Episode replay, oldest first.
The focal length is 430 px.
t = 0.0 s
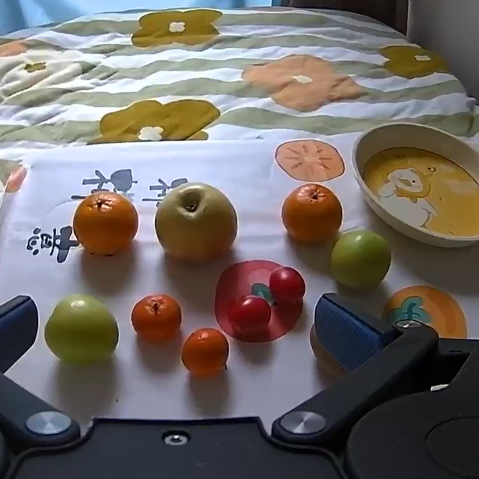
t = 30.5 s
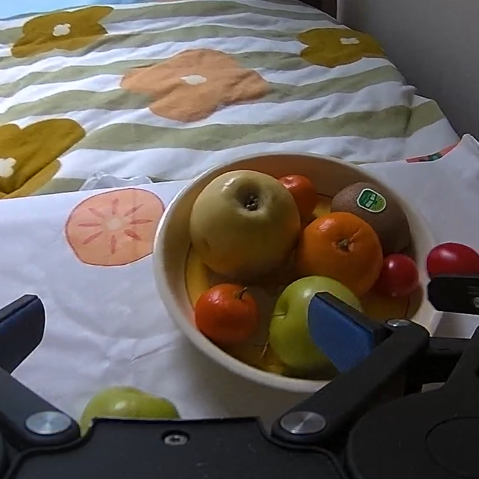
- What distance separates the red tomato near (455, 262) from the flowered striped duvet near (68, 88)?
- 82.6 centimeters
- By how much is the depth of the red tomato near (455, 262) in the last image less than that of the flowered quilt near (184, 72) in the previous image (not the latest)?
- 88.2 centimeters
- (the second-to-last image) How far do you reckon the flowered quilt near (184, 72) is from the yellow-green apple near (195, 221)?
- 78.5 centimeters
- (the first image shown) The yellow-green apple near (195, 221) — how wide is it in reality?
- 7.3 centimeters
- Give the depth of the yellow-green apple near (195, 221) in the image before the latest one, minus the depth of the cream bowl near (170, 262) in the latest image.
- 8.4 centimeters
